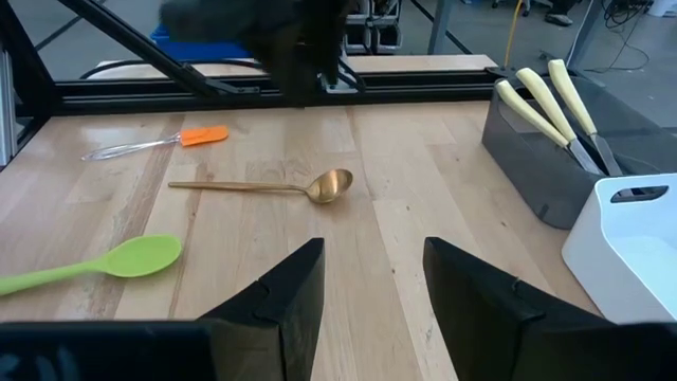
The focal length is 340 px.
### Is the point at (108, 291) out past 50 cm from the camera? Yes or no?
No.

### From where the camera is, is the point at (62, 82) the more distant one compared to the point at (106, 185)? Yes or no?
Yes.

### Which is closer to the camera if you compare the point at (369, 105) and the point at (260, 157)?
The point at (260, 157).

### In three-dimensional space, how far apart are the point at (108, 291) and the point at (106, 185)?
14.6 cm.

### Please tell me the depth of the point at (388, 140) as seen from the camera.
46.5 cm.

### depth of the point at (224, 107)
50.3 cm.

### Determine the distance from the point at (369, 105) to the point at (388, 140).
9.6 cm.

